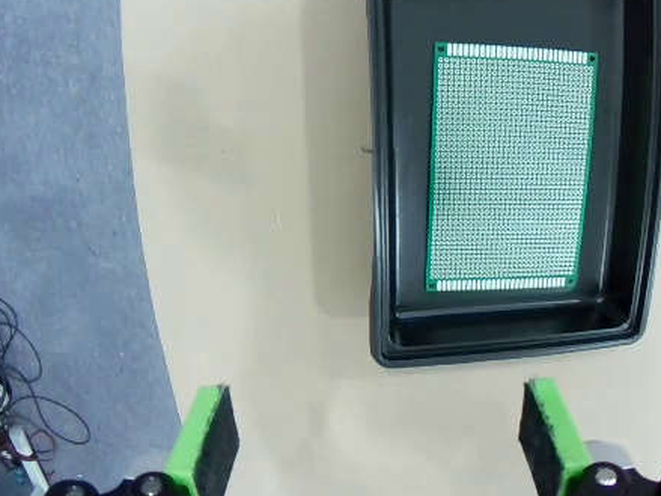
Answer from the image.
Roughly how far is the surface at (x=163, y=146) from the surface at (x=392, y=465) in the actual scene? 8.7 in
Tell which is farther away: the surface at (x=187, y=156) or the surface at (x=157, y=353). The surface at (x=157, y=353)
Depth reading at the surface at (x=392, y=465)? 12.1 in
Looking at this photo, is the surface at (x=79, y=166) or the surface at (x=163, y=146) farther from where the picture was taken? The surface at (x=79, y=166)
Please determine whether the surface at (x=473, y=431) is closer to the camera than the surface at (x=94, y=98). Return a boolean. True
